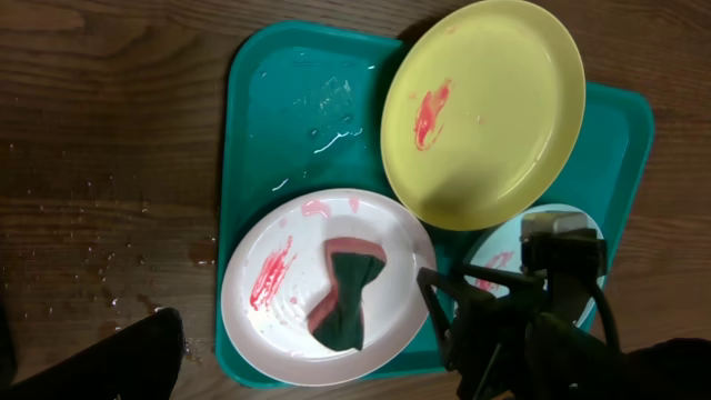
For this image, determine the depth of pixel (488,263).

36.5 centimetres

Find the distance between pixel (204,89) and pixel (281,239).

12.7 centimetres

Which is closest to the camera between pixel (583,133) and pixel (281,239)?

pixel (281,239)

Give the range difference of pixel (658,59) relative to pixel (209,240).

7.8 centimetres

Along the viewing direction, how far away is pixel (204,89)?

25.5 centimetres

Let me know whether pixel (569,191) is farther from the camera than 30 centimetres. Answer yes or no.

yes

How far does pixel (209,240) sit from pixel (488,263)?

26.4 centimetres

